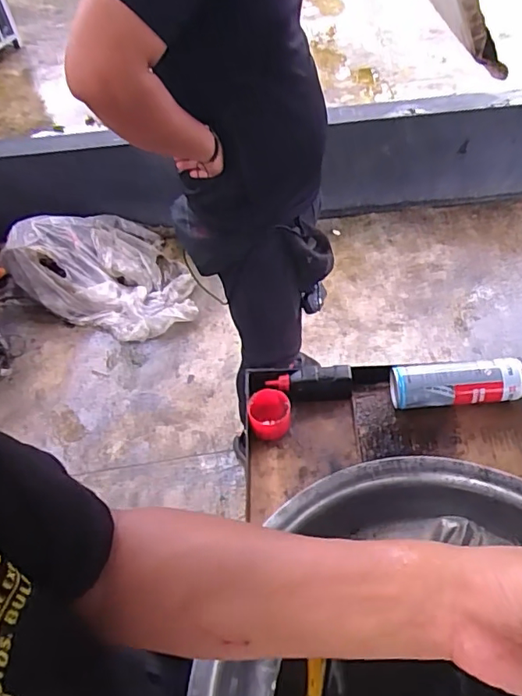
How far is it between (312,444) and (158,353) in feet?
4.028

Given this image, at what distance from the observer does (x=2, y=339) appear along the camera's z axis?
195.1 centimetres

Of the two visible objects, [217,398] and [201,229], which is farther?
[217,398]

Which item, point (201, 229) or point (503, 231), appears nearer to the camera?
point (201, 229)

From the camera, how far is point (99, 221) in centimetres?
218.2

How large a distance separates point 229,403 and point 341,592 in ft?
4.872

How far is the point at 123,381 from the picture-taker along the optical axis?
6.210 feet

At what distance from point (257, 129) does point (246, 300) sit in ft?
1.370

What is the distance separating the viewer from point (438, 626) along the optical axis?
28.9 centimetres

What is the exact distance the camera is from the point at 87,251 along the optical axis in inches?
80.95

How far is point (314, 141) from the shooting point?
1.072 m

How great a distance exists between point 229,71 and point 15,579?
77.6 cm

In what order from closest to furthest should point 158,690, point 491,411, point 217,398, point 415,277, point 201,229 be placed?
point 158,690
point 491,411
point 201,229
point 217,398
point 415,277

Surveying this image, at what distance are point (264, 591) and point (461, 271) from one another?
1946 millimetres

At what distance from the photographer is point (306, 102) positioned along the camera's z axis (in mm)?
970

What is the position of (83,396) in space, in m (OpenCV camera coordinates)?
(-0.622, 0.169, 1.875)

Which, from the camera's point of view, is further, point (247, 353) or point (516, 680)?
point (247, 353)

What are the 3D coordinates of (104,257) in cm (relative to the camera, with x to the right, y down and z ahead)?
(-61.9, -36.0, 209.2)

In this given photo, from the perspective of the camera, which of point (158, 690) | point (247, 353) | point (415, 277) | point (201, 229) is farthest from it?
point (415, 277)

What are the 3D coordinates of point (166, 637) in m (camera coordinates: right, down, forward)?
(-0.062, 0.190, 0.358)

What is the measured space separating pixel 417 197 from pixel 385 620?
219.4cm

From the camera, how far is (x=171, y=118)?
782mm

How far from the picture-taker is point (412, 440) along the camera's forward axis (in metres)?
0.803
